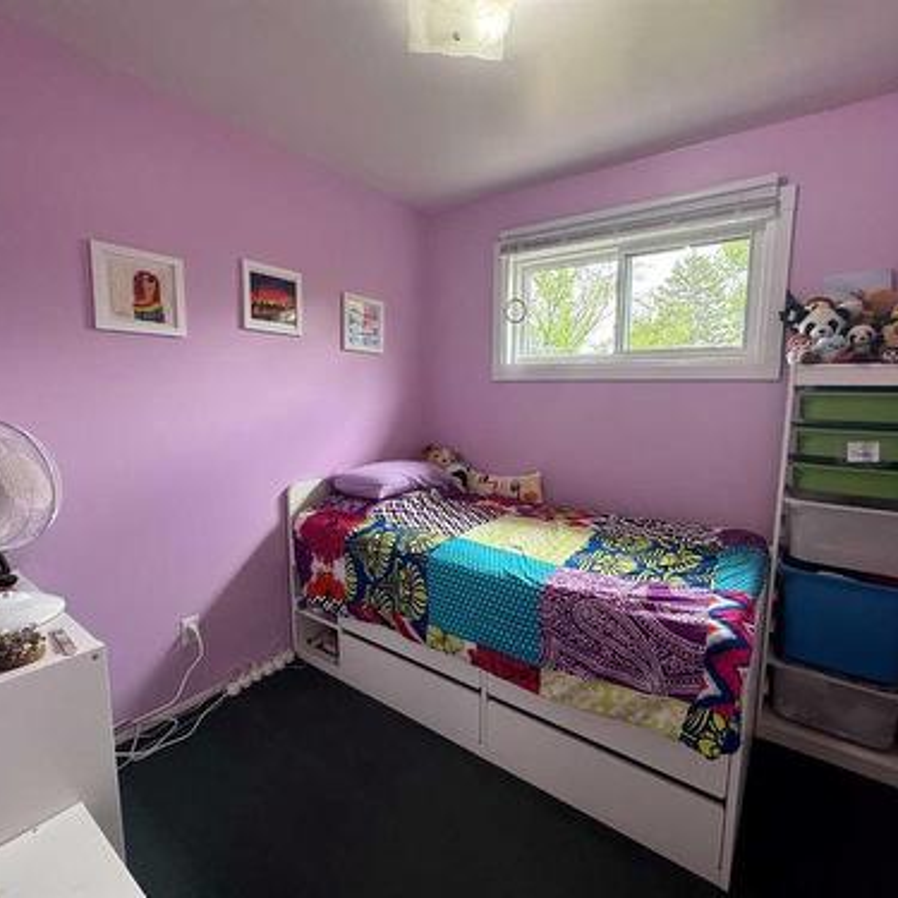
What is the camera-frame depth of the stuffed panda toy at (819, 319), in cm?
168.3
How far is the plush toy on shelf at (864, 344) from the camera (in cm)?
160.5
